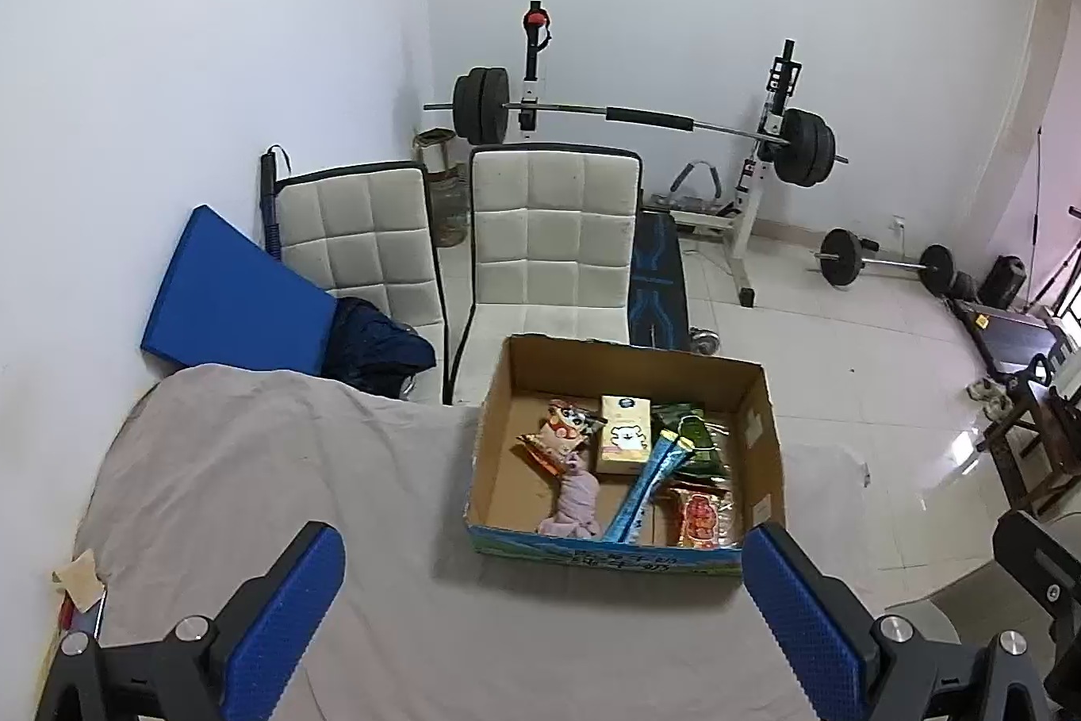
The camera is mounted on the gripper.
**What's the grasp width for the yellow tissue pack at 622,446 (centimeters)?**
6.3 cm

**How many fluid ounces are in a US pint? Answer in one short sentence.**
There are 16 US fluid ounces in a US pint.

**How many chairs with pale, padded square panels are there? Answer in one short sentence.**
There are two chairs with pale, padded square panels.

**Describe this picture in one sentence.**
A gripper with blue pads reaches over a cloth-covered surface holding a box of snack packets, with chairs and weightlifting equipment behind it in a white-walled room.

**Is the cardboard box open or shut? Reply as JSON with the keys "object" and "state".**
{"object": "cardboard box", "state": "open"}

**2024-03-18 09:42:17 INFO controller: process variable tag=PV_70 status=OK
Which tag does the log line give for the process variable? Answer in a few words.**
The tag is PV_70.

